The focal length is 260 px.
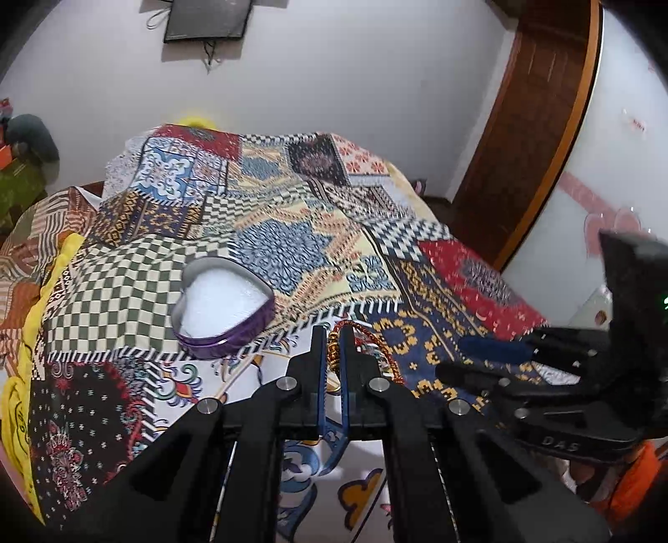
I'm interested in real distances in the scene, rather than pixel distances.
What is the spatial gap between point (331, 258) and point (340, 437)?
19.6 centimetres

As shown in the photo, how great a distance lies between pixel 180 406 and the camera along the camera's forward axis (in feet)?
0.50

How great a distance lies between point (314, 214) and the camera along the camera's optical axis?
0.38m

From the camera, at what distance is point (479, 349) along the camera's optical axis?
0.528ft

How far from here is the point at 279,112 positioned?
1.17m

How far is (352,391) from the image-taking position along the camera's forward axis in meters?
0.08

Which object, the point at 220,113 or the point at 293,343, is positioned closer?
the point at 293,343

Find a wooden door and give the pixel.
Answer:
(535,125)

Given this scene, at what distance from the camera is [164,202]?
38.0 centimetres

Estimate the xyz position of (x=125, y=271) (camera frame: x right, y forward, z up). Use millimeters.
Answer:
(-237, 219, -3)

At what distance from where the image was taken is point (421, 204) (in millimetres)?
640

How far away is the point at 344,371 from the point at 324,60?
4.859ft

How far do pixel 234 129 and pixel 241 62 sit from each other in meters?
0.38

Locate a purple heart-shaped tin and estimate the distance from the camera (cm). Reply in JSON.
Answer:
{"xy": [223, 307], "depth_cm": 21.8}

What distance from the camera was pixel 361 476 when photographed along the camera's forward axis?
4.43 inches

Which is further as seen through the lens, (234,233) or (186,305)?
(234,233)

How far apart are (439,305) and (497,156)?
1972 mm

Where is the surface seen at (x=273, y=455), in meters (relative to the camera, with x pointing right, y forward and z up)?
(-0.015, 0.050, -0.046)

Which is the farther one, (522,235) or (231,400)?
(522,235)
